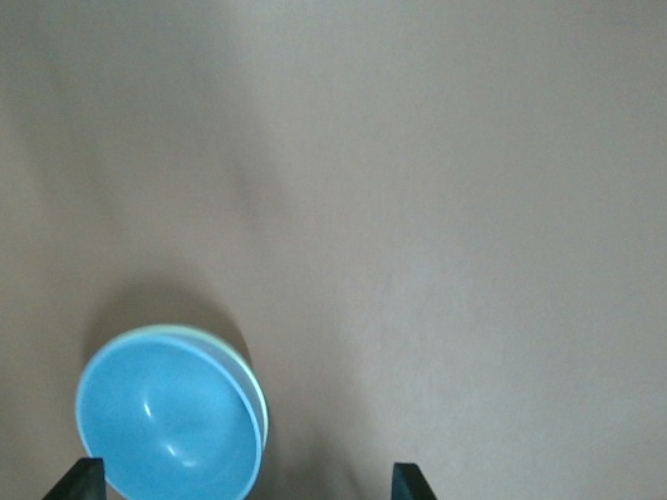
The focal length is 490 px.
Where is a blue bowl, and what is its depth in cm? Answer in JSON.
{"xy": [172, 434], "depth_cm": 37.6}
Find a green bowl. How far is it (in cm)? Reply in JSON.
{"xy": [255, 402], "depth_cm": 34.3}
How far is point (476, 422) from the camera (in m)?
0.377
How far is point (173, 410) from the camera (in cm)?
37.2
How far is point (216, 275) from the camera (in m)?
0.363
